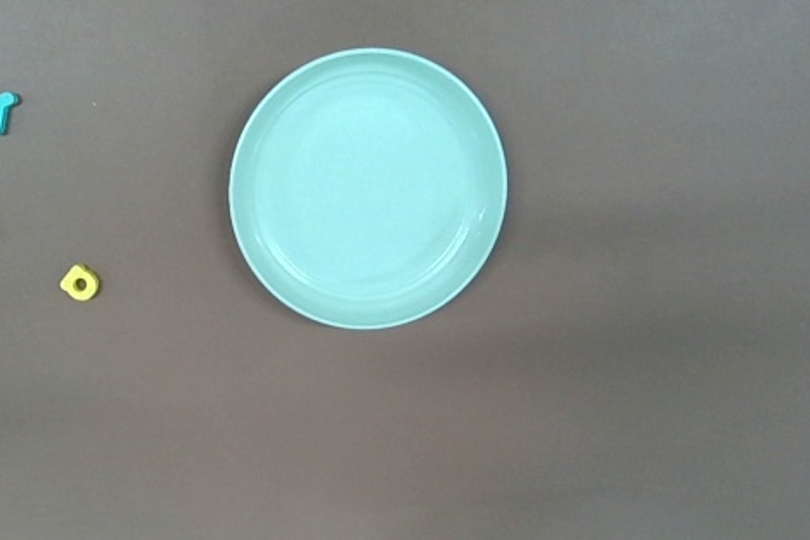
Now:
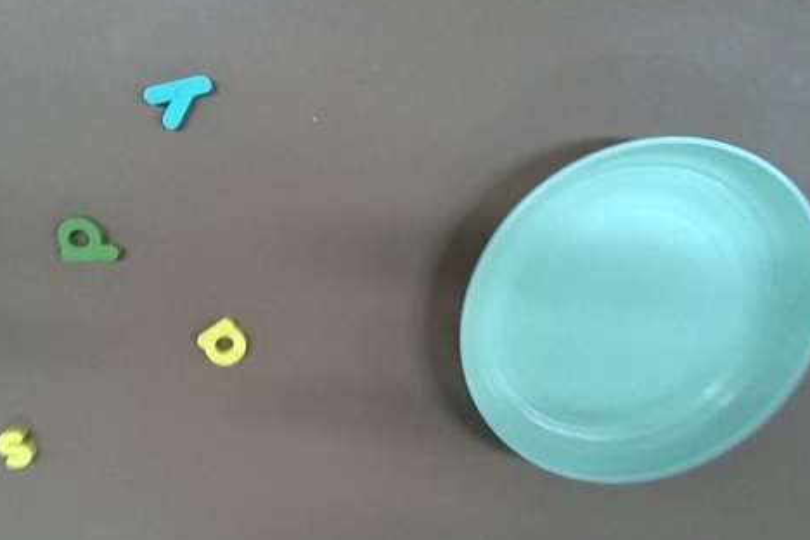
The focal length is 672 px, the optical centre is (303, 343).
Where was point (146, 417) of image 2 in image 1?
[44, 354]
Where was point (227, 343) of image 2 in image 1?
[82, 283]
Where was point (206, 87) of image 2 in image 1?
[11, 99]
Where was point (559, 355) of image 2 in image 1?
[327, 237]
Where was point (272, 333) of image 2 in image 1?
[112, 267]
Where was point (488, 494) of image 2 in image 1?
[316, 361]
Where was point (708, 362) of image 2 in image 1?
[445, 217]
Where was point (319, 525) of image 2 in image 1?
[195, 413]
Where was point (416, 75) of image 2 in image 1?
[154, 54]
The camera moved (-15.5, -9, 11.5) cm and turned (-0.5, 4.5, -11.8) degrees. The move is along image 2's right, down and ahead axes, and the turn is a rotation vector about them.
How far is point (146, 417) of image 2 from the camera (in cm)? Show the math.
In image 1: (44, 354)
Lens distortion: small
With the camera's turn undone = (44, 354) rotated by (0.5, -4.5, 11.8) degrees = (-14, 288)
Disparity in x = -14 - 146 = -160 px
Pixels from centre = -14 - 303 = -317 px
Depth = (focal length * move right - pixels from centre * move ahead) / disparity = (672 * (-15.5) - (-317) * 11.5) / (-160) = (-10416 - (-3645.5)) / (-160) = -6770.5 / (-160) = 42.3 cm
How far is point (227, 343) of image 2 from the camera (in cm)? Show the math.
In image 1: (82, 283)
Lens distortion: small
With the camera's turn undone = (82, 283) rotated by (0.5, -4.5, 11.8) degrees = (40, 225)
Disparity in x = 40 - 227 = -187 px
Pixels from centre = 40 - 303 = -263 px
Depth = (focal length * move right - pixels from centre * move ahead) / disparity = (672 * (-15.5) - (-263) * 11.5) / (-187) = (-10416 - (-3024.5)) / (-187) = -7391.5 / (-187) = 39.5 cm
